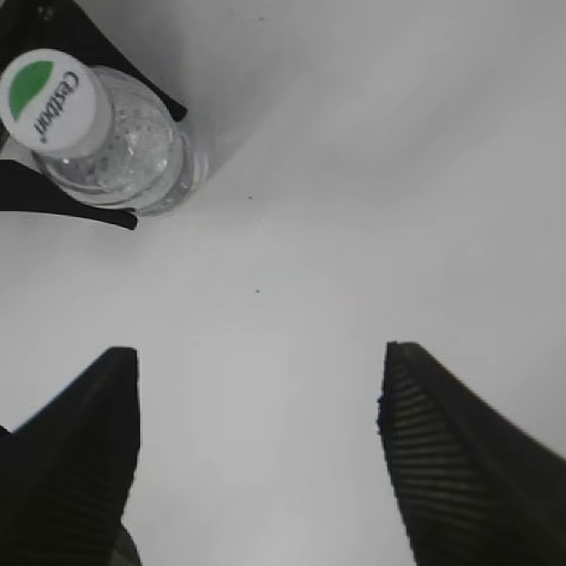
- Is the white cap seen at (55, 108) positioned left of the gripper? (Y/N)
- Y
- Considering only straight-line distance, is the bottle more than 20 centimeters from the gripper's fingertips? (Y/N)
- N
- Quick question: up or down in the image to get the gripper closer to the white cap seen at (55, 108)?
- Up
